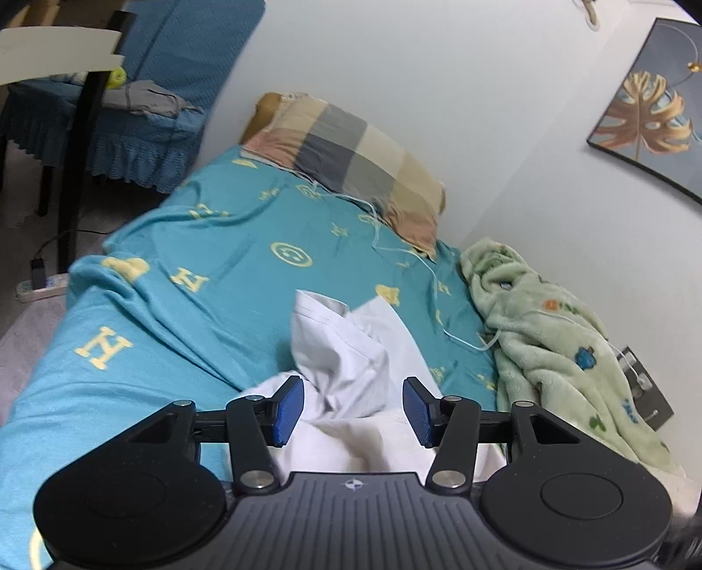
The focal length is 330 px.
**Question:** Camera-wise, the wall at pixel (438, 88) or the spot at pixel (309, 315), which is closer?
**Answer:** the spot at pixel (309, 315)

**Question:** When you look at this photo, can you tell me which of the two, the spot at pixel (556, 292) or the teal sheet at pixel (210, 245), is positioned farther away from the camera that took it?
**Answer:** the spot at pixel (556, 292)

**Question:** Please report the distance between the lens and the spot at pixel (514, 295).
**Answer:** 74.0 centimetres

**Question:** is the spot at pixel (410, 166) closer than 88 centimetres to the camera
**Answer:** no

